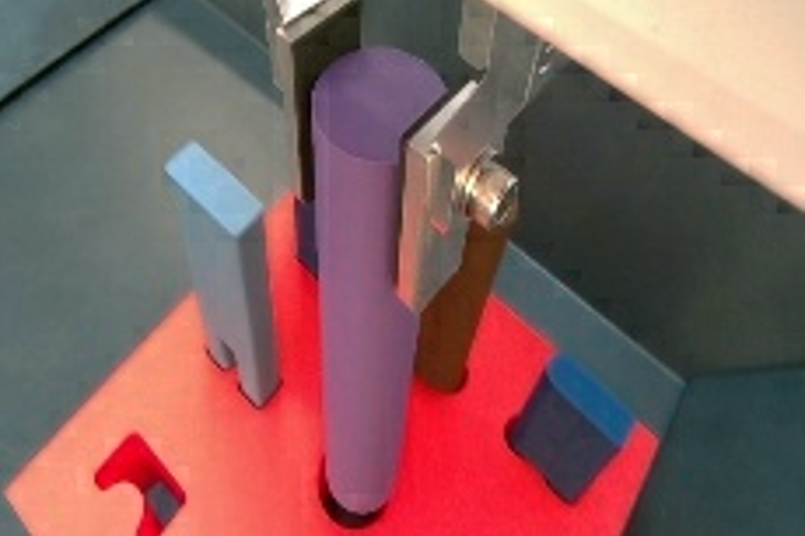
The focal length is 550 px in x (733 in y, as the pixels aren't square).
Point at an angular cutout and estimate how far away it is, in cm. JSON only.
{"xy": [134, 464], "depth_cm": 28.2}
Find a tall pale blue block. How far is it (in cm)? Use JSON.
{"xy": [222, 222], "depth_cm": 19.7}
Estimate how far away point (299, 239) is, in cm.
30.1
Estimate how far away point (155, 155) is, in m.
0.415
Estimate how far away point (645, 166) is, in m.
0.301
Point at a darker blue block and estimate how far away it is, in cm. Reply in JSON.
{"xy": [568, 425], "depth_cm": 23.6}
